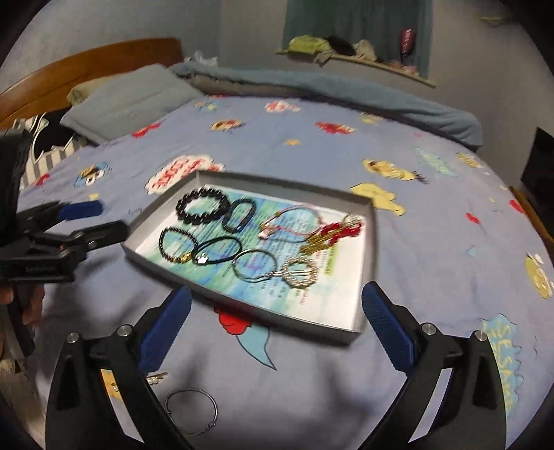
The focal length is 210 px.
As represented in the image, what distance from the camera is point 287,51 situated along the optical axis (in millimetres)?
1575

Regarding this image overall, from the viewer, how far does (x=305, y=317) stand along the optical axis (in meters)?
0.188

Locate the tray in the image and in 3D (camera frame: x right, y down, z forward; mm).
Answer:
(372, 263), at (101, 38, 202)

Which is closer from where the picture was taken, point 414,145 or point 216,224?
point 216,224

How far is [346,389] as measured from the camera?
130 millimetres

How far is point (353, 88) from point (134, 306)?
1.145 m

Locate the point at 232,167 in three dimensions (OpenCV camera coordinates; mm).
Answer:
(-84, -119, 407)

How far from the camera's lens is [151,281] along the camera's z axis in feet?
0.708

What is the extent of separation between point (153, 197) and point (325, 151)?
1.259ft

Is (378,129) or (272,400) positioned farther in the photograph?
(378,129)

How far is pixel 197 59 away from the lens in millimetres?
1420

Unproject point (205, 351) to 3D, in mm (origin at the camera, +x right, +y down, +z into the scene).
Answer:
(-61, 111, 160)

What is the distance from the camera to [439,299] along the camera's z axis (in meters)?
0.187

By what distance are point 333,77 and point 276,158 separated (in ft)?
2.631

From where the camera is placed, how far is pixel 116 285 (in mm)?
207

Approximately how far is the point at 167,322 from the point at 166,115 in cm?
91.6

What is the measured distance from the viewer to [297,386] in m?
0.136

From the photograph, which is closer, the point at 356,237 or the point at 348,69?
the point at 356,237
